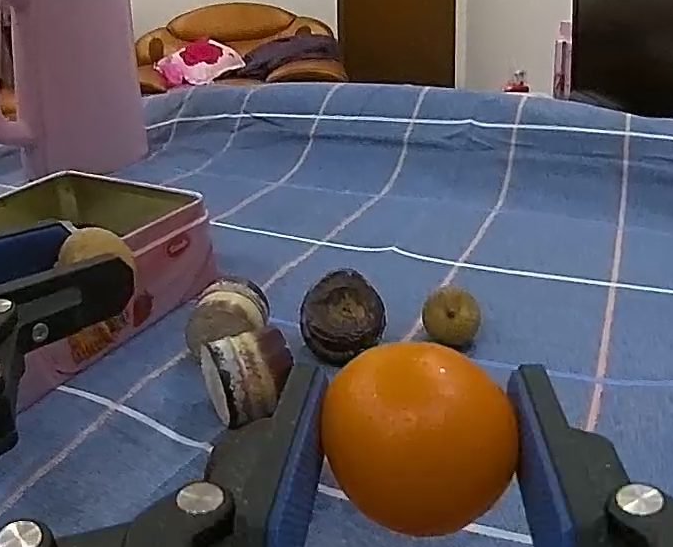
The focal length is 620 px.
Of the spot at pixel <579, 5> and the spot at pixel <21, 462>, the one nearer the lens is the spot at pixel <21, 462>.
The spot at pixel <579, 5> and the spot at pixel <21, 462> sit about 2247 millimeters from each other.
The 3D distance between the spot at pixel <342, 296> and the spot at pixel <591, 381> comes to 114 millimeters.
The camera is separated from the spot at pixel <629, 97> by 1713 millimeters.
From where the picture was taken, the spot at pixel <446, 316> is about 268 millimeters away.
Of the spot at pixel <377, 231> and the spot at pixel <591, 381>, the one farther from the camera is the spot at pixel <377, 231>.
